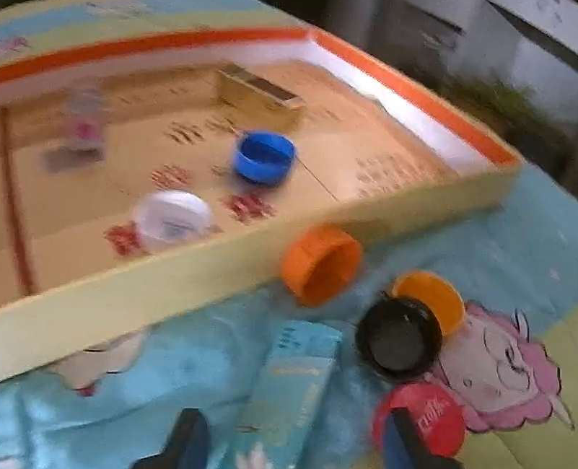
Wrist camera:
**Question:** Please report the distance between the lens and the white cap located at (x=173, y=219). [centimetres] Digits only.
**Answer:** 17.9

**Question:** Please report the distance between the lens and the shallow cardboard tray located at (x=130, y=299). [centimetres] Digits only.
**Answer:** 13.2

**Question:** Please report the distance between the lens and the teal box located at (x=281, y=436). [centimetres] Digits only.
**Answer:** 11.6

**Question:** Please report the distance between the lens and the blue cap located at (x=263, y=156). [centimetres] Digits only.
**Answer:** 22.8

